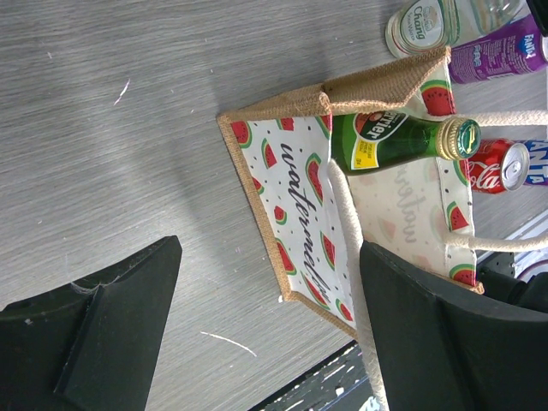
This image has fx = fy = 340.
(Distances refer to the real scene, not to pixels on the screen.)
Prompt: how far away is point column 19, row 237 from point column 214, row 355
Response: That's roughly 219 mm.

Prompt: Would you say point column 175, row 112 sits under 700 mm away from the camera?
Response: yep

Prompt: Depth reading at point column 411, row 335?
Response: It's about 94 mm away.

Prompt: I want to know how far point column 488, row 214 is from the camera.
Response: 560 mm.

